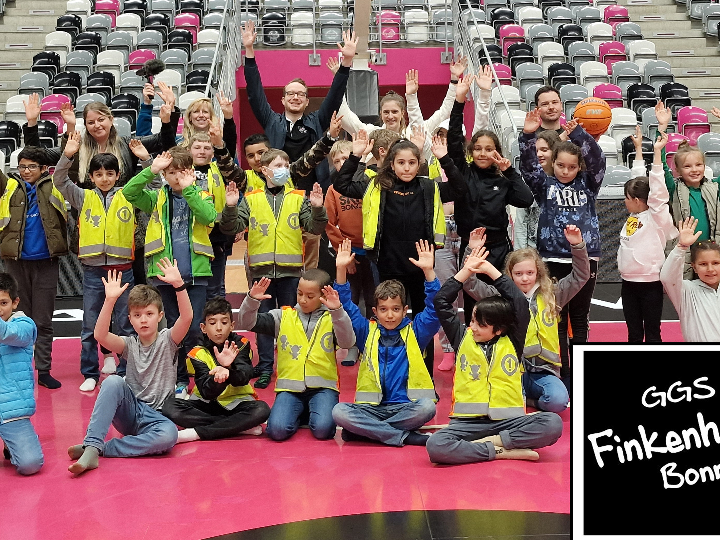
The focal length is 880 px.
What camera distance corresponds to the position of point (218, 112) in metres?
11.2

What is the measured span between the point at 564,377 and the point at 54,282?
333 cm

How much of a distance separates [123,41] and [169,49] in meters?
0.81

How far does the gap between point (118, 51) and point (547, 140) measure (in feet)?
32.6

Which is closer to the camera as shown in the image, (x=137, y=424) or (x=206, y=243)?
(x=137, y=424)

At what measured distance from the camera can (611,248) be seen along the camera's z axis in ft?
29.1

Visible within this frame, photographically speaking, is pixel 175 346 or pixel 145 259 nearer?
pixel 175 346

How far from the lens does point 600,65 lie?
13.0 meters

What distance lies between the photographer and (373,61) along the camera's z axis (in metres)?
13.9

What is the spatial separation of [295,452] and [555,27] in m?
11.9

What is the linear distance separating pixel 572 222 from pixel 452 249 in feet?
3.30

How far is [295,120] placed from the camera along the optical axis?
630 centimetres

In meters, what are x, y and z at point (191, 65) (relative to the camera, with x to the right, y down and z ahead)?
(-2.58, -3.14, 13.69)

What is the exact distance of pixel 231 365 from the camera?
15.1 feet

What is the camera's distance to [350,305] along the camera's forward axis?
476cm

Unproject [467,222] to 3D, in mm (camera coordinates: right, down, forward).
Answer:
(650, -285, 5280)

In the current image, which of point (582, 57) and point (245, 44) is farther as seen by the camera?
point (582, 57)

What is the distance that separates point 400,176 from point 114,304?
5.67ft

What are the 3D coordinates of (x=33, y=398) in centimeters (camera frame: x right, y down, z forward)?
(-157, 62, 434)

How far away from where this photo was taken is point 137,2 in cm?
1525

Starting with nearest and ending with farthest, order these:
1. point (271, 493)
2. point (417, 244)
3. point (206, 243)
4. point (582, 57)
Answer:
1. point (271, 493)
2. point (417, 244)
3. point (206, 243)
4. point (582, 57)

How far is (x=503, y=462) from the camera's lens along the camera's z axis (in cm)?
413

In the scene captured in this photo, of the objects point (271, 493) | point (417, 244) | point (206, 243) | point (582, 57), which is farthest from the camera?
point (582, 57)
